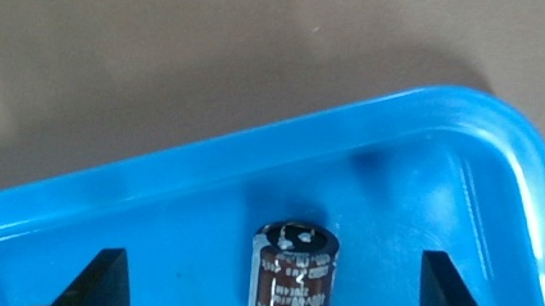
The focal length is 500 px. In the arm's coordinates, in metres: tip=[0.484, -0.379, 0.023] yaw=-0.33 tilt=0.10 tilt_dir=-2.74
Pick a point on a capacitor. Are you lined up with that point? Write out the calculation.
Capacitor: pixel (294, 252)
Spot straight below the gripper: (274, 277)
Offset right in the image: about 0.007 m
Offset up in the image: about 0.008 m
Image right, in the arm's axes = (cos(yaw), sin(yaw)) = (cos(-0.33), sin(-0.33)) = (0.946, -0.324)
Image up, in the arm's axes = (-sin(yaw), cos(yaw)) = (0.324, 0.946)
Move = offset right * image right + offset up * image up = 0.007 * (0.946, -0.324) + 0.008 * (0.324, 0.946) = (0.009, 0.005) m
New position = tip + move = (0.484, -0.379) + (0.009, 0.005) = (0.493, -0.374) m
Length of the move = sqrt(0.009^2 + 0.005^2) = 0.010 m
Lined up (within 0.02 m)? 0.010 < 0.02, so yes
